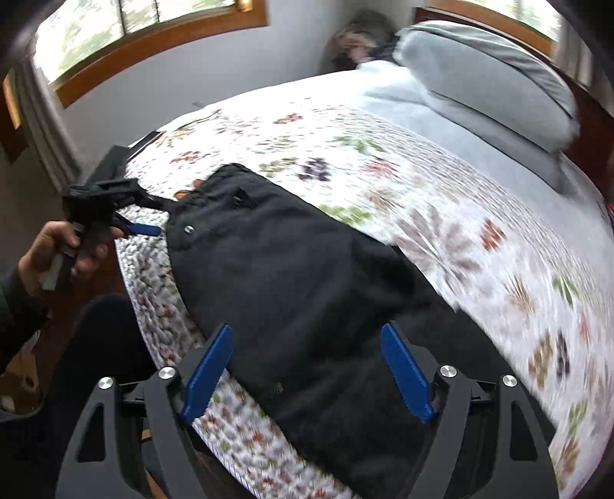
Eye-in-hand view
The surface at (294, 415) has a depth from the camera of 0.198 m.
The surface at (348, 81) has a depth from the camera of 0.808 m.
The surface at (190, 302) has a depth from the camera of 0.265 m.
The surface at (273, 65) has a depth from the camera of 1.172 m.
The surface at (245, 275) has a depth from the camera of 0.269 m.
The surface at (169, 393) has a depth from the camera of 0.063 m.
